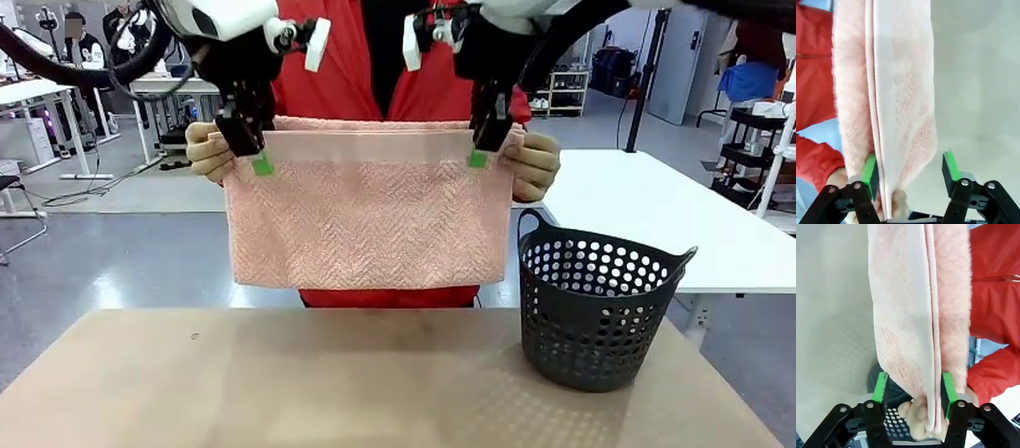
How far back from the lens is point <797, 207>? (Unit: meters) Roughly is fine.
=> 2.92 meters.
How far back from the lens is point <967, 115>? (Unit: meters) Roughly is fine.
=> 0.51 meters.
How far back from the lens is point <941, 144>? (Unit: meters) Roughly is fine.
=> 0.56 meters.
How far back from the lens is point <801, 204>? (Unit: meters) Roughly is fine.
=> 2.80 meters.
